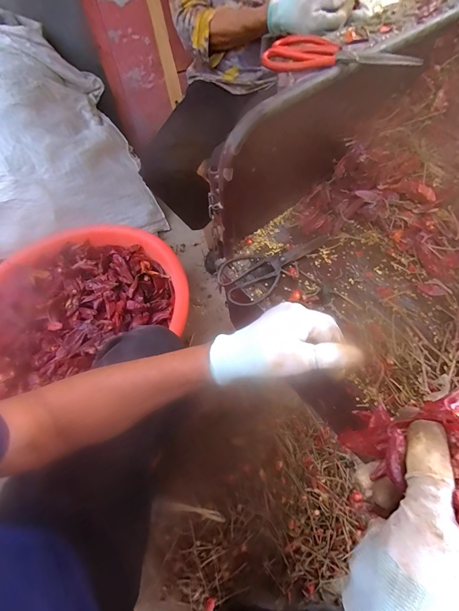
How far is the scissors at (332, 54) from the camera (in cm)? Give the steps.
Opposite edges: (260, 59), (422, 60)
Actual size across the view ≈ 22.4 cm
Size in the image = sqrt((422 - 260)^2 + (60 - 59)^2) = 162 px
Focal length ≈ 300 px
Depth = focal length * actual size / size in the image = 300 * 22.4 / 162 = 41.5 cm
